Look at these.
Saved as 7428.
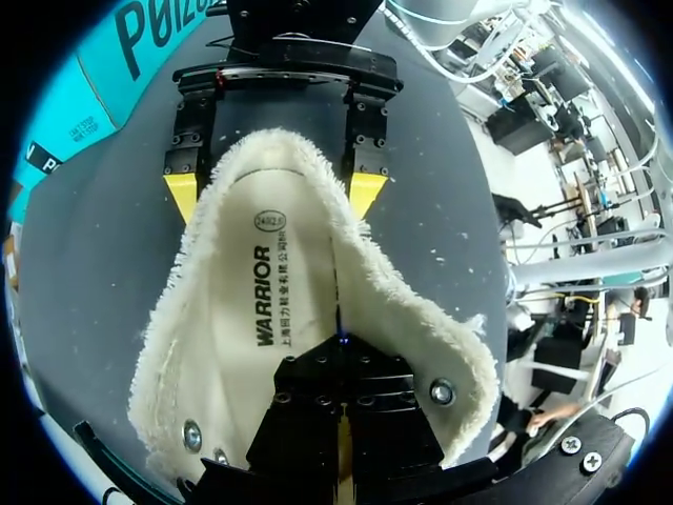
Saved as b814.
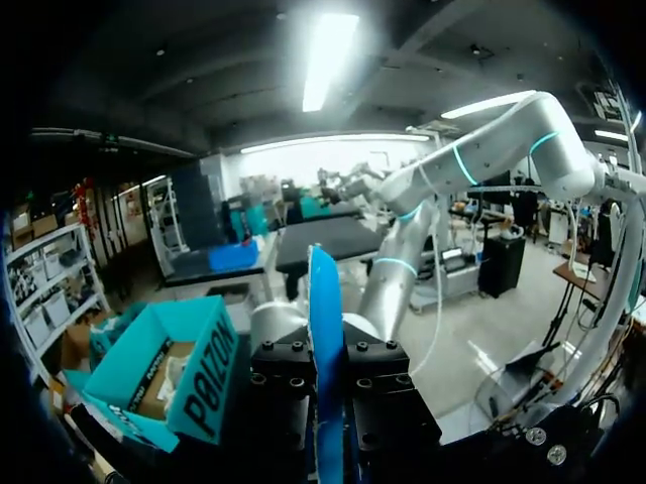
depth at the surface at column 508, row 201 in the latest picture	141.1 cm
